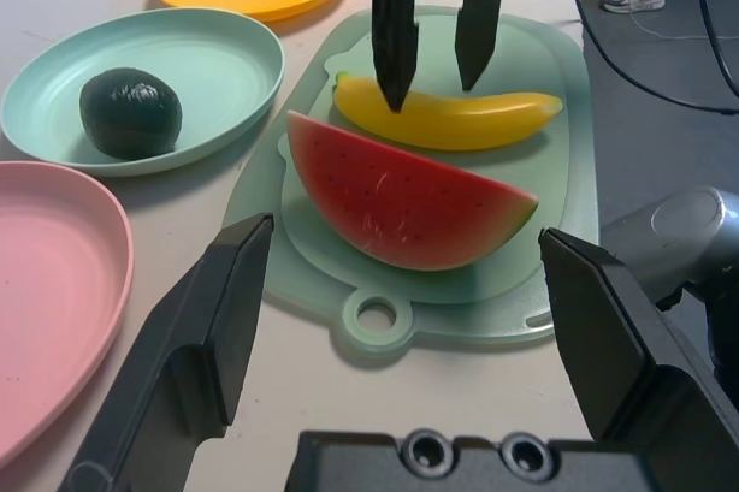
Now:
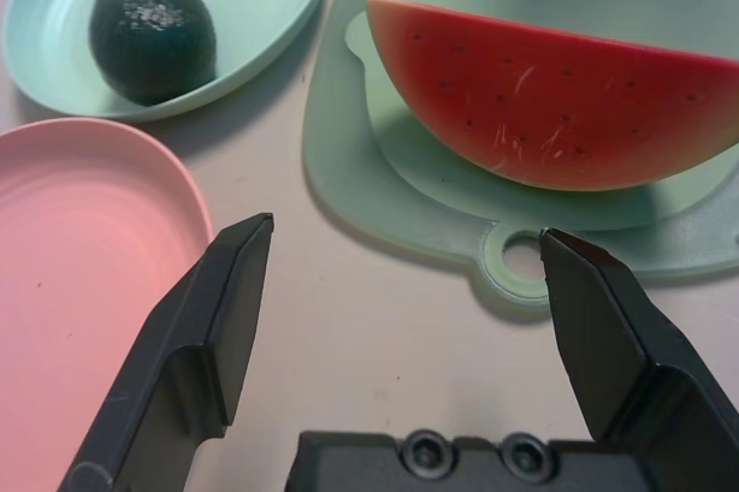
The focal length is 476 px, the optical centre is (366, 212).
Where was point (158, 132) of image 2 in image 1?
[111, 187]
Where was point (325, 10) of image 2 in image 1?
[268, 122]
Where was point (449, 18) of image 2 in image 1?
[337, 134]
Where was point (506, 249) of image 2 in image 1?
[362, 311]
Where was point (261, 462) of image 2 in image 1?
hidden
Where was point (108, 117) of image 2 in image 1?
[73, 167]
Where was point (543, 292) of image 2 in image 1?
[383, 344]
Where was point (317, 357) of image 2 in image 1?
hidden
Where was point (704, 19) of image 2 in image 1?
[533, 172]
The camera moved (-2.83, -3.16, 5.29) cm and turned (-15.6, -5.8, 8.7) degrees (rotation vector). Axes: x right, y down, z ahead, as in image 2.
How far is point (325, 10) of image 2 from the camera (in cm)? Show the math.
Same point in image 1: (268, 122)
Lens distortion: small
With the camera's turn undone = (268, 122) rotated by (15.6, 5.8, -8.7) degrees = (287, -6)
Disparity in x = 287 - 325 = -38 px
Pixels from centre = 287 - 366 = -79 px
Depth = (focal length · move right - pixels from centre · move ahead) / disparity = (476 · (-2.83) - (-79) · 5.29) / (-38) = (-1347.08 - (-417.91)) / (-38) = -929.17 / (-38) = 24.5 cm
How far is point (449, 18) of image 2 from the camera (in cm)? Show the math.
Same point in image 1: (337, 134)
Lens distortion: small
With the camera's turn undone = (337, 134) rotated by (15.6, 5.8, -8.7) degrees = (362, -6)
Disparity in x = 362 - 449 = -87 px
Pixels from centre = 362 - 366 = -4 px
Depth = (focal length · move right - pixels from centre · move ahead) / disparity = (476 · (-2.83) - (-4) · 5.29) / (-87) = (-1347.08 - (-21.16)) / (-87) = -1325.92 / (-87) = 15.2 cm
